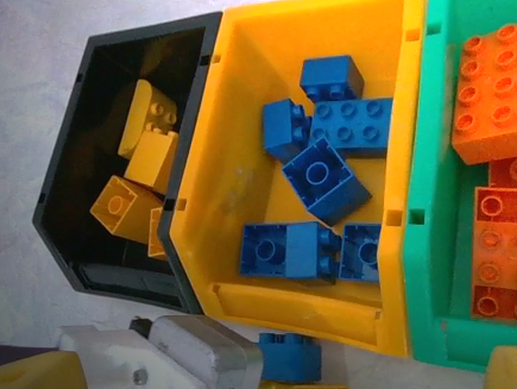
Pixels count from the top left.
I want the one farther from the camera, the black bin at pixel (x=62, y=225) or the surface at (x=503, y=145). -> black bin at pixel (x=62, y=225)
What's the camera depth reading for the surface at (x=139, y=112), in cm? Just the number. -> 35.8
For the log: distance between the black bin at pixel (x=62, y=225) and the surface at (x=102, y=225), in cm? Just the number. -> 2.6
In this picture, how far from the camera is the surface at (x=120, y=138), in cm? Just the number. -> 35.9
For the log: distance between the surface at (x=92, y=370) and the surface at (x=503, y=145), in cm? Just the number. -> 18.8
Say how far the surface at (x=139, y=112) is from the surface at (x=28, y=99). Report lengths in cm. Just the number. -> 22.4
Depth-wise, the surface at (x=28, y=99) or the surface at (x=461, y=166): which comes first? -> surface at (x=461, y=166)
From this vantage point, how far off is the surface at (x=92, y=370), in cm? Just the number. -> 16.1
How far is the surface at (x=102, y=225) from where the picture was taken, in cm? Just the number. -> 32.7
